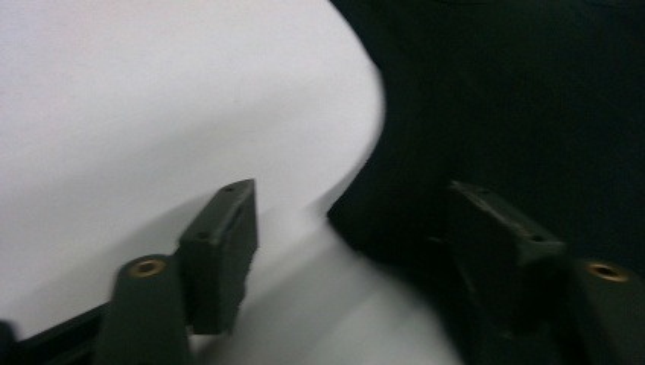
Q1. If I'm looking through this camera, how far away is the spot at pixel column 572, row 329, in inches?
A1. 2.3 inches.

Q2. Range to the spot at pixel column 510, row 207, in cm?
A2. 8.2 centimeters.

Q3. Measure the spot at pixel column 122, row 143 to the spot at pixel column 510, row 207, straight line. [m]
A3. 0.124 meters.

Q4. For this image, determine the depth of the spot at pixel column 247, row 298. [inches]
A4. 4.1 inches.

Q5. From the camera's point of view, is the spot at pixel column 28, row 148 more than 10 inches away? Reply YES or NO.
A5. NO.

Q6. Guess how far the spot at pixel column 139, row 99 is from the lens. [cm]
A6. 12.5 centimeters.

